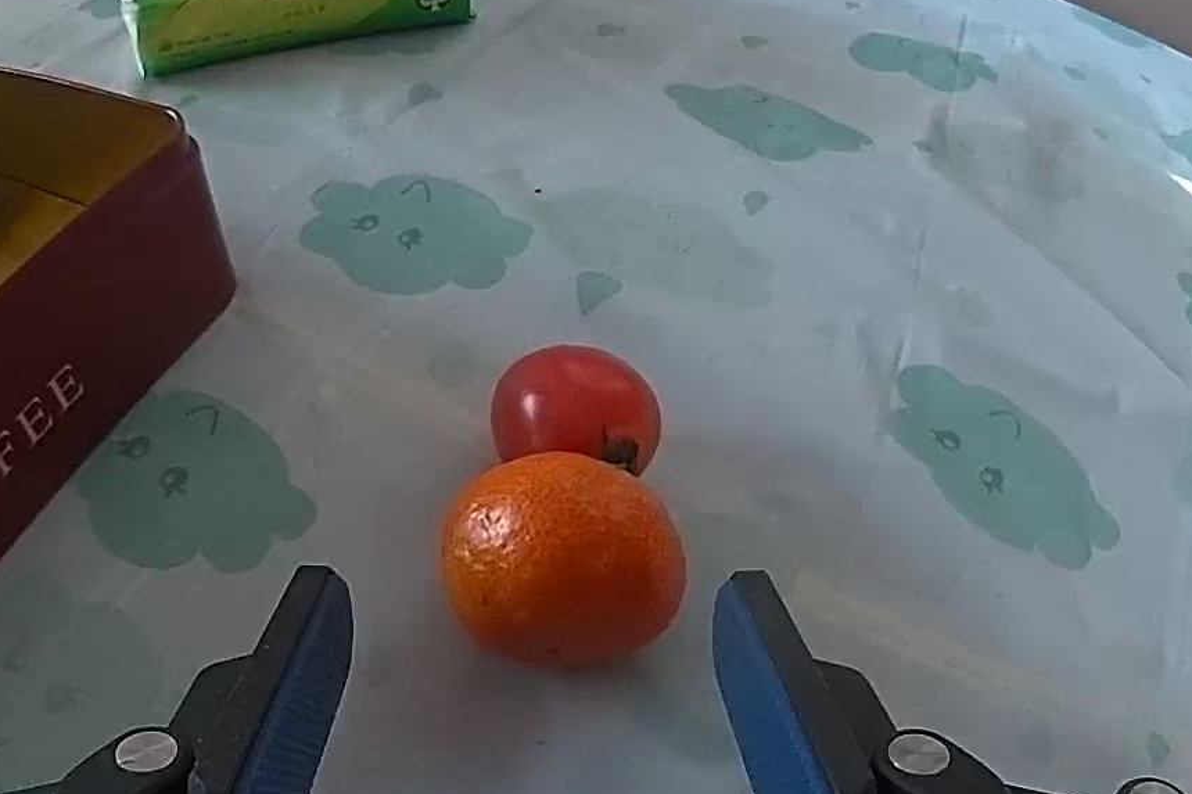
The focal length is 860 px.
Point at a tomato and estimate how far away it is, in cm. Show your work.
Pixel: (575, 406)
Edges: (490, 398), (661, 416)
Size in the image = sqrt((661 - 490)^2 + (416 - 398)^2) = 172 px
Real size: about 3.3 cm
Distance from the camera = focal length * real size / size in the image = 860 * 3.3 / 172 = 16.5 cm
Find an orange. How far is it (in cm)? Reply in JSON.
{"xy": [563, 556], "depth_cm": 12.7}
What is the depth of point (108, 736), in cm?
13.6
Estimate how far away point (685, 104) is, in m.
0.28
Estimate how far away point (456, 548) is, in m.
0.14
